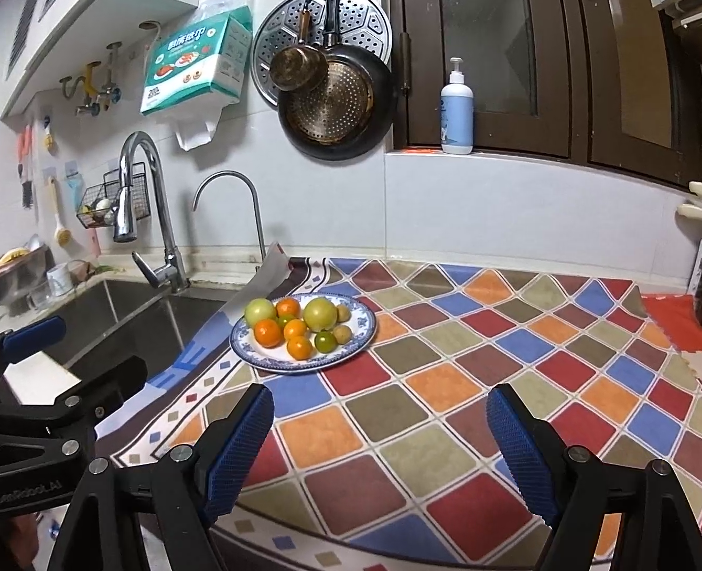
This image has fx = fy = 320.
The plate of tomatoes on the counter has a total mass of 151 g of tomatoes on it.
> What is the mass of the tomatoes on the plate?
The tomatoes on the plate have a mass of 151 g.
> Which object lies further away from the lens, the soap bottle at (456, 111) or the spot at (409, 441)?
the soap bottle at (456, 111)
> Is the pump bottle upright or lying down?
Upright
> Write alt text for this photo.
Black gripper jaws reach over a colourful checked kitchen counter with a plate of tomatoes beside a sink.
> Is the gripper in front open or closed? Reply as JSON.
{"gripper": "open"}
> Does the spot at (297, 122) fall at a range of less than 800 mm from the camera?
yep
